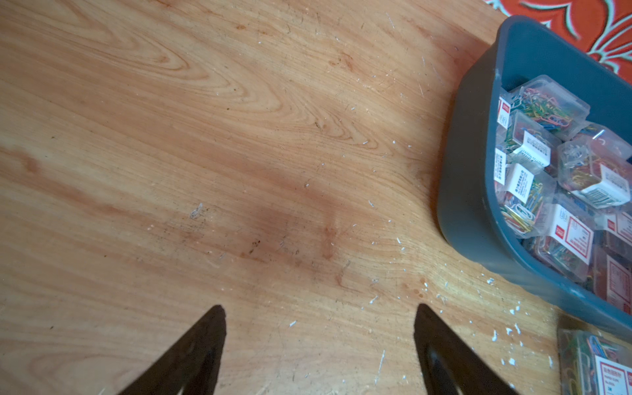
1. How much distance separates the camera from point (325, 365) in cm?
Approximately 15.7cm.
2. how far point (293, 80) from point (252, 103)
Measure in cm.
Approximately 4.7cm.
3. Please report the distance between the lens and point (249, 125). Measure in cm.
Approximately 19.2cm.
4. Say how far point (74, 187) is from point (325, 365). Measure in cm.
Approximately 20.6cm.
5. From where the camera sits, does point (74, 187) lie nearer than point (512, 215)?
Yes.
6. Estimate, in the real 3D scene, the distance from point (84, 16) to point (249, 125). Measure in cm.
Approximately 15.5cm.
7. Give the depth of point (293, 80) relative to the camera. Measure in cm.
Approximately 21.6cm.
